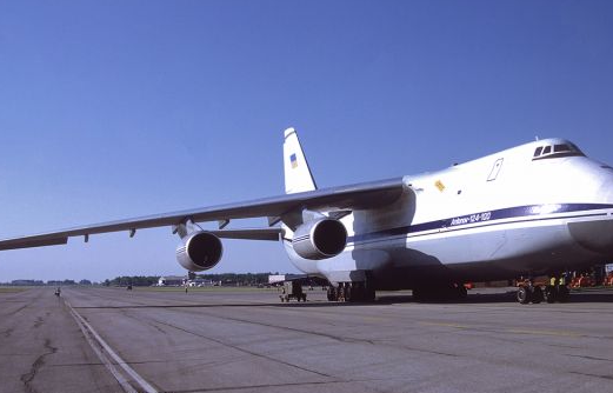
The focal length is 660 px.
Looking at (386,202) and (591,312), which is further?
(386,202)

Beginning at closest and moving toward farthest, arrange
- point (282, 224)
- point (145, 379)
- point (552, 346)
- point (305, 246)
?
point (145, 379) < point (552, 346) < point (305, 246) < point (282, 224)

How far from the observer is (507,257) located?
19713mm

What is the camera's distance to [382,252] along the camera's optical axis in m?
25.5

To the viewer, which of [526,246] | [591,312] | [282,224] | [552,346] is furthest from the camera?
[282,224]

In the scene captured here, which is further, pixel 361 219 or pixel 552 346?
pixel 361 219

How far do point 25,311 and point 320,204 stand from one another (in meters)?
12.7

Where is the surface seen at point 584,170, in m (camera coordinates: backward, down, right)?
(-18.45, -0.73, 7.74)

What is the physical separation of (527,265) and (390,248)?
6.48m

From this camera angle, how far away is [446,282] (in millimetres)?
24936

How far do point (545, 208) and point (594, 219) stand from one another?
1.50 meters

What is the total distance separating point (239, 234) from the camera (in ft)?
107

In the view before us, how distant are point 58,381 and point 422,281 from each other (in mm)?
18866

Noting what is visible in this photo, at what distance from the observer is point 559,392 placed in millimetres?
5987

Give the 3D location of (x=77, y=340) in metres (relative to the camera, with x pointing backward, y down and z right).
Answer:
(-12.83, 2.81, -4.47)

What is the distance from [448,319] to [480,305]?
6.63 m

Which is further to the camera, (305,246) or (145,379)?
(305,246)

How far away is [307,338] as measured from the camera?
457 inches

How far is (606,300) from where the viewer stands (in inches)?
854

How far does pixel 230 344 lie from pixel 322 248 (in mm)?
12505

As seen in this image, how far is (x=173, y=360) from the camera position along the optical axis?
924 cm

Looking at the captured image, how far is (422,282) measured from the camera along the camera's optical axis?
25233 millimetres

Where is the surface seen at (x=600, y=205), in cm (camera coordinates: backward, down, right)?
(-1729, 23, 769)
